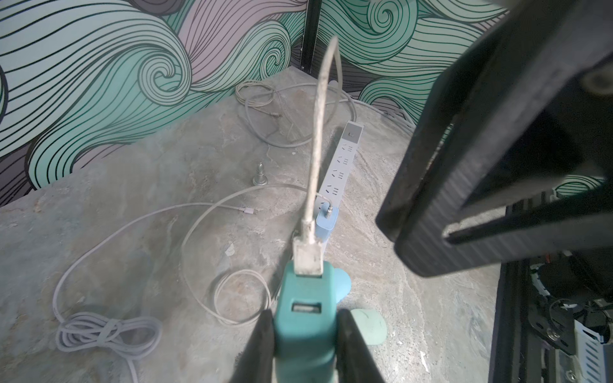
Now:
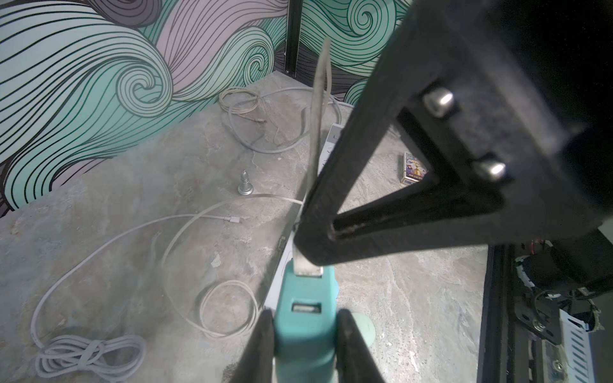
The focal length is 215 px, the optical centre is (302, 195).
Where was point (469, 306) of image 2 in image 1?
[481, 311]
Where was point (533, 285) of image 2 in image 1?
[547, 294]
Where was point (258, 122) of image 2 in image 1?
[273, 116]
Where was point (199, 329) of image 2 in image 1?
[213, 315]
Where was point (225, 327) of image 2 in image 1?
[237, 315]
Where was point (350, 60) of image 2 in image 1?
[367, 58]
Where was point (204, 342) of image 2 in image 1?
[217, 328]
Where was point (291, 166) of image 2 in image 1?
[305, 161]
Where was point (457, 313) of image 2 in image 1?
[469, 316]
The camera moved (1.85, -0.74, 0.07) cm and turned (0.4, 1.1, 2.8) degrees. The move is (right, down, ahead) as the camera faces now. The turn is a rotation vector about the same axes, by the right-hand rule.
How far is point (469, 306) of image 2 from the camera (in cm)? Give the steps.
In image 1: (481, 311)
Lens distortion: small, but non-square pixels can throw off triangulation
Depth ≈ 35.6 cm
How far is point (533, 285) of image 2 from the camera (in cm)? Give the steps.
In image 1: (547, 294)
Lens distortion: small
With the camera's turn undone = (547, 294) rotated by (-0.4, -1.1, -2.8) degrees = (543, 282)
Parallax in x = 543 − 533 = 10 px
Pixels from centre = 543 − 302 = 241 px
Depth = (focal length × move right − pixels from centre × move ahead) ÷ parallax = (215 × 1.85 − 241 × 0.07) ÷ 10 = (397.75 − 16.87) ÷ 10 = 380.88 ÷ 10 = 38.1 cm
